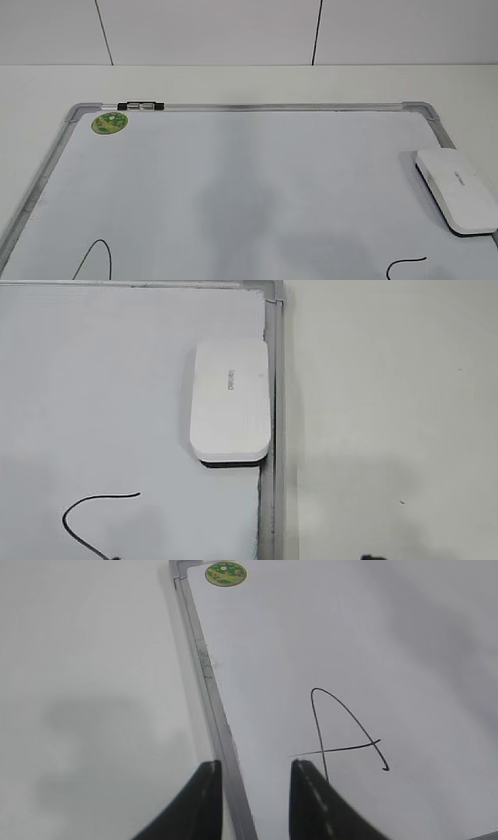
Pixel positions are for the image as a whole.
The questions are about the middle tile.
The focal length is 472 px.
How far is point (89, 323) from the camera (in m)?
0.470
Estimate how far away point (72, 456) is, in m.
0.374
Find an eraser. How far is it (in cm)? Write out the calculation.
Position in the image: (231, 402)
Edge pixels: (190, 400), (269, 397)
Apparent size = sqrt((269 - 190)^2 + (400 - 397)^2) = 79 px
Real size: about 6.1 cm
Depth = focal length * real size / apparent size = 472 * 6.1 / 79 = 36.4 cm
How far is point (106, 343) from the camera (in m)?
0.453
